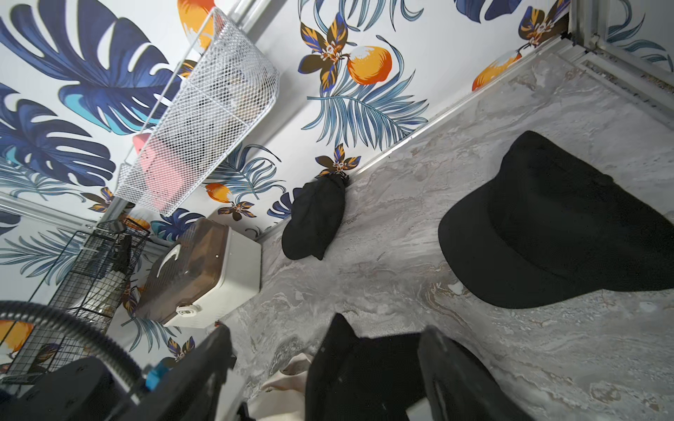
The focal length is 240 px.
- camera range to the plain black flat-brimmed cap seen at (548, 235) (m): 0.275
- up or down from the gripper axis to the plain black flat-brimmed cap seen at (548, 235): down
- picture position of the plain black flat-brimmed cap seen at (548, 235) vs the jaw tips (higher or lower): higher
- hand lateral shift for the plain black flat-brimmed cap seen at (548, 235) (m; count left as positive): -0.259
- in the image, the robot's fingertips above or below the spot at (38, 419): above
